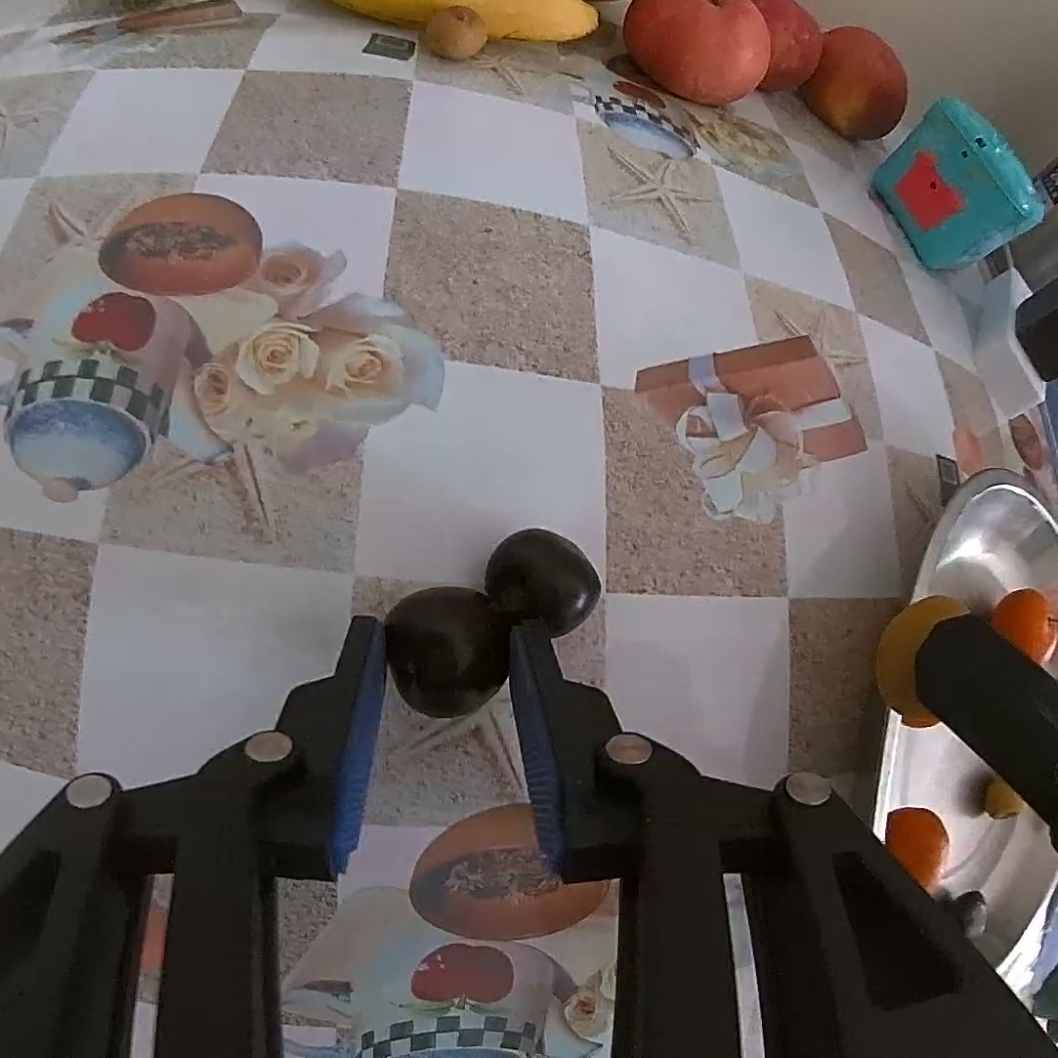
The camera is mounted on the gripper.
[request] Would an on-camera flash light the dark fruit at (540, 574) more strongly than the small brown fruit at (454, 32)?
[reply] Yes.
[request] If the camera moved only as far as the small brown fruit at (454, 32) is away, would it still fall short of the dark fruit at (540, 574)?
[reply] No.
